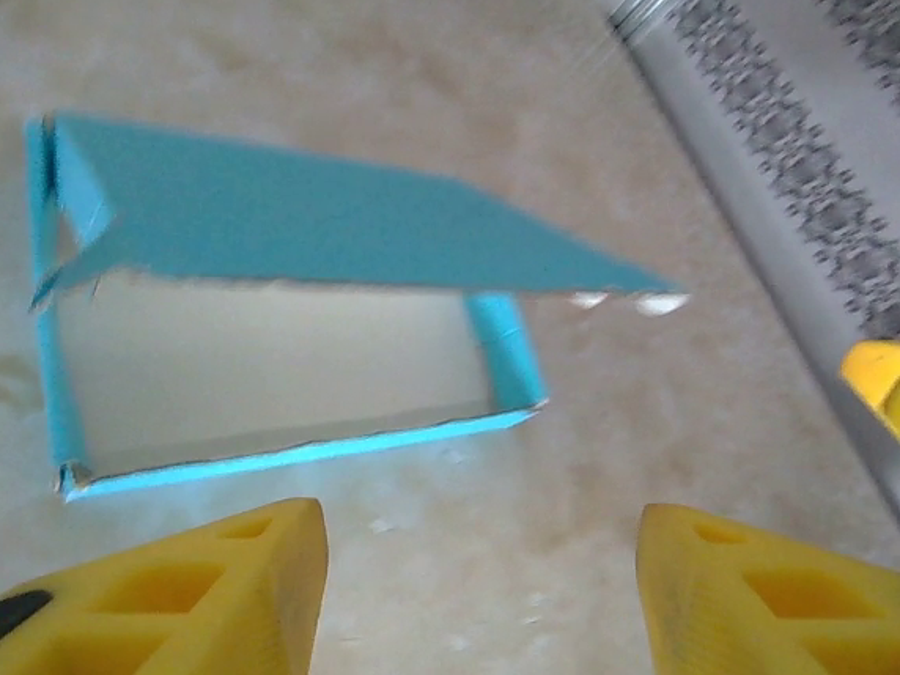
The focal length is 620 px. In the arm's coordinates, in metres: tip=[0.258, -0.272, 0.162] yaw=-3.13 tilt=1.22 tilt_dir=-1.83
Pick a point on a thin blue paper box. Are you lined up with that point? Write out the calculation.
Thin blue paper box: pixel (413, 274)
Going straight down, the gripper lands at: (181, 662)
Gap right in the picture ≈ 0.001 m
Gap up in the picture ≈ 0.075 m
Picture right, in the arm's axes = (cos(yaw), sin(yaw)) = (cos(-3.13), sin(-3.13)) = (-1.000, -0.012)
Picture up, in the arm's axes = (-sin(yaw), cos(yaw)) = (0.012, -1.000)
Move = gap right × picture right + gap up × picture up = 0.001 × (-1.000, -0.012) + 0.075 × (0.012, -1.000) = (0.000, -0.075) m
Goal = tip + move = (0.258, -0.272) + (0.000, -0.075) = (0.258, -0.347) m
Length of the move = √(0.000² + (-0.075)²) = 0.075 m
Lined up (within 0.02 m)? 0.075 ≥ 0.02, so no
